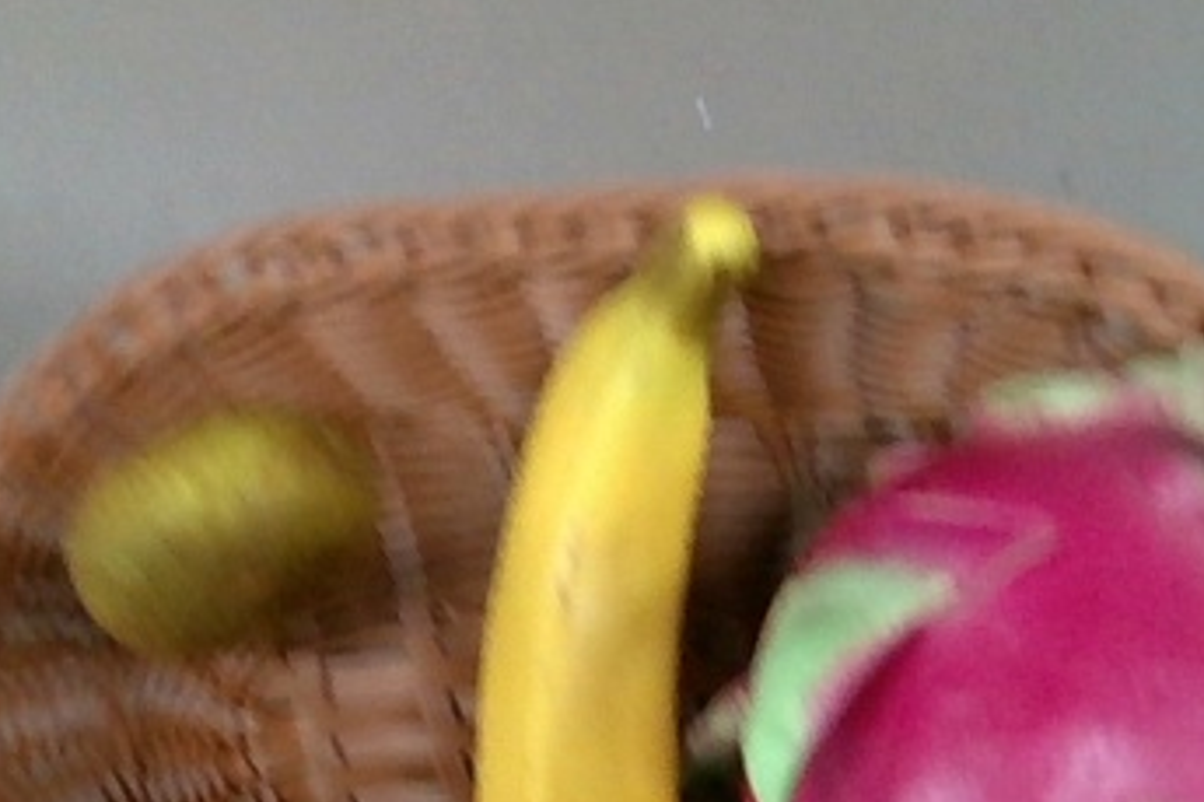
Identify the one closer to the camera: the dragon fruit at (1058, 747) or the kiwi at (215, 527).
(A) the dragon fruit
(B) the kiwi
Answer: (A) the dragon fruit
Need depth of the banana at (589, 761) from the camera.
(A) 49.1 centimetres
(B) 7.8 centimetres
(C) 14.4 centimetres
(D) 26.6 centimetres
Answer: (D) 26.6 centimetres
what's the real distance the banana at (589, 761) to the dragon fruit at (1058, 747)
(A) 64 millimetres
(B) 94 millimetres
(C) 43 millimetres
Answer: (B) 94 millimetres
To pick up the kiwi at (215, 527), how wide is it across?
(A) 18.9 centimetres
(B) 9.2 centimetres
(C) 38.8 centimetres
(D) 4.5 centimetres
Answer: (D) 4.5 centimetres
